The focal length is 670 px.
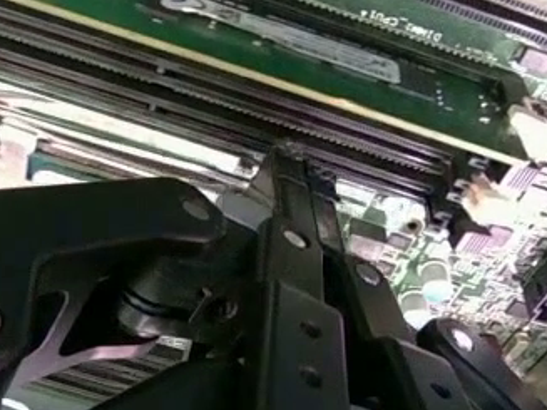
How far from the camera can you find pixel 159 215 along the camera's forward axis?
0.104m

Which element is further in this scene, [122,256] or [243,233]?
[243,233]

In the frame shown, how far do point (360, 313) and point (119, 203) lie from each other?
0.140ft

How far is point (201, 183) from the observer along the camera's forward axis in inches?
6.73

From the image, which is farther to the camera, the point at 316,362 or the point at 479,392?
the point at 479,392

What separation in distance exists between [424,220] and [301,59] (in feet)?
0.225

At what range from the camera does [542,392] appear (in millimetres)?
200

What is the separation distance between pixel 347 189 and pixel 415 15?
0.048m

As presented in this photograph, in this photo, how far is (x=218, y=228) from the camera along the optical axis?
0.110 metres

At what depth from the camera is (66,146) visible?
6.50 inches

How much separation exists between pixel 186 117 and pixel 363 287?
0.066m

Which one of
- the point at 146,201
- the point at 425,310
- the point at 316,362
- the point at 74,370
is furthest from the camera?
the point at 74,370

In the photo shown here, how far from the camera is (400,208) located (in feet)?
0.568

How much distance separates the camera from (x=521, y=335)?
0.197 meters

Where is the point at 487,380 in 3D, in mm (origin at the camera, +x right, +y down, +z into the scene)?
(35, 29, 108)

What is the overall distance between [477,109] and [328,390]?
7.6 cm

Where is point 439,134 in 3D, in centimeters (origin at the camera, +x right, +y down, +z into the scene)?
(3.0, -1.3, 12.2)

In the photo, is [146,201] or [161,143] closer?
[146,201]

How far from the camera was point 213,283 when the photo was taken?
10.9 centimetres

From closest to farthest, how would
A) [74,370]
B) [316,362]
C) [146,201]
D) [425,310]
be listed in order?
[316,362]
[146,201]
[425,310]
[74,370]

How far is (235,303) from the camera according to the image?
0.332 feet

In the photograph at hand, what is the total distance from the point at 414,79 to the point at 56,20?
7.8cm

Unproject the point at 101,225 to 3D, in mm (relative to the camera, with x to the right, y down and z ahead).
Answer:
(-25, 3, 94)
